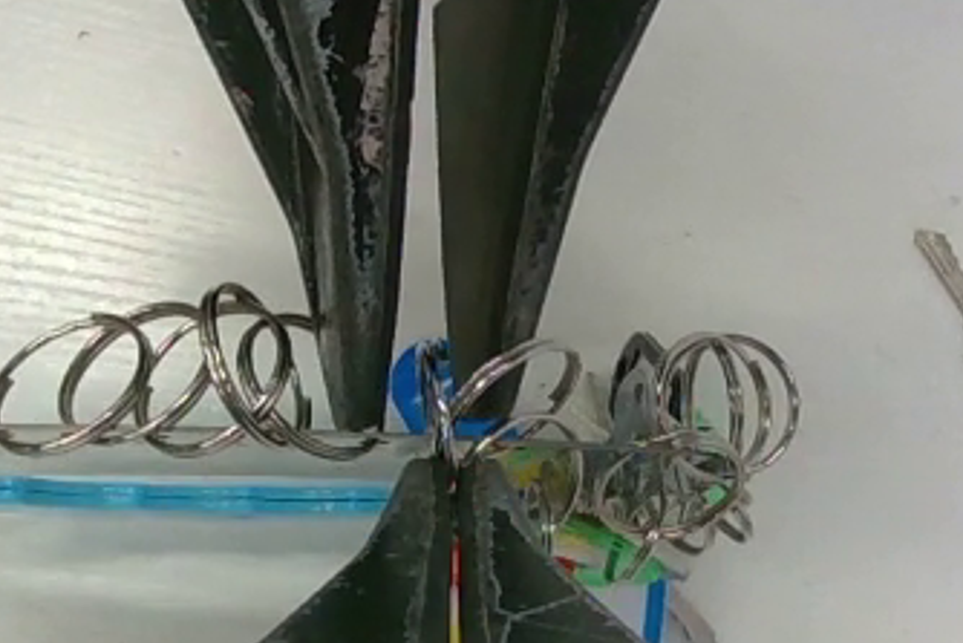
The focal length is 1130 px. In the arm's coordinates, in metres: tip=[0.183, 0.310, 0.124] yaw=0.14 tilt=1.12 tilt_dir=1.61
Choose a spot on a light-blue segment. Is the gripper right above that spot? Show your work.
Light-blue segment: pixel (157, 494)
Spot straight below the gripper: (357, 531)
Error right in the image ≈ -0.045 m
Error up in the image ≈ 0.007 m
Image right, in the arm's axes = (cos(yaw), sin(yaw)) = (cos(0.14), sin(0.14)) = (0.990, 0.140)
Image up, in the arm's axes = (-sin(yaw), cos(yaw)) = (-0.140, 0.990)
Move = error right × image right + error up × image up = -0.045 × (0.990, 0.140) + 0.007 × (-0.140, 0.990) = (-0.046, 0.001) m
Goal = tip + move = (0.183, 0.310) + (-0.046, 0.001) = (0.137, 0.311) m
Length of the move = √((-0.046)² + 0.001²) = 0.046 m
Lined up (within 0.02 m)? 0.046 ≥ 0.02, so no
